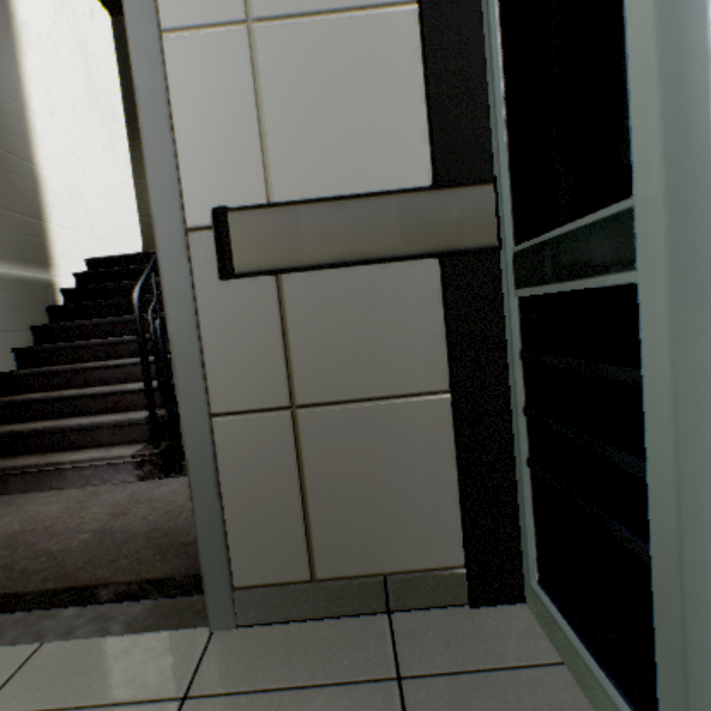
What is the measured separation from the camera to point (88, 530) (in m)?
2.44

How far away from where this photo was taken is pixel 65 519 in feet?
8.58

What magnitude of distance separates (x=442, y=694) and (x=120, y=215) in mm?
7000

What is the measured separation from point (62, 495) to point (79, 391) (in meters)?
0.92

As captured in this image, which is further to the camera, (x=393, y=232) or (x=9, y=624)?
(x=9, y=624)

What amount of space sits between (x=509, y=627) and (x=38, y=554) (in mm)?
1894

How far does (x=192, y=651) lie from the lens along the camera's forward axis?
1415 millimetres

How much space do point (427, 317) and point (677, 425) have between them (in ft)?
2.65

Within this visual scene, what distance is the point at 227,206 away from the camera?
1.41 meters

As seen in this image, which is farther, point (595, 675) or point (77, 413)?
point (77, 413)

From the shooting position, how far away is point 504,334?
1464 mm

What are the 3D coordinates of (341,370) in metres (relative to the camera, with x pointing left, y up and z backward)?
(0.04, -0.04, -1.49)

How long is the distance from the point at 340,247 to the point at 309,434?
509 millimetres

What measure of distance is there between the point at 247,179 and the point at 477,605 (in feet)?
4.33

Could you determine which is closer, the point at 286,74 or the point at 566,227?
the point at 566,227

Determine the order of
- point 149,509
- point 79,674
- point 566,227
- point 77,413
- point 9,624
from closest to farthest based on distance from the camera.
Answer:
1. point 566,227
2. point 79,674
3. point 9,624
4. point 149,509
5. point 77,413

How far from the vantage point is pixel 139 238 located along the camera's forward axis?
747cm

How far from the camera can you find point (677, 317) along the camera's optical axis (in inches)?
28.8

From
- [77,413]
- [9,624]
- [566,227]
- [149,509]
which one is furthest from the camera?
[77,413]

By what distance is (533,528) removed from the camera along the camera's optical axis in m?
1.46

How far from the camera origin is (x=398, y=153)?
1.46m

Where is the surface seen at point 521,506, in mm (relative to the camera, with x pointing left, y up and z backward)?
(-441, -404, -1464)

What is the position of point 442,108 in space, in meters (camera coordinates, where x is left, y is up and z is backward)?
(-0.22, 0.62, -1.42)
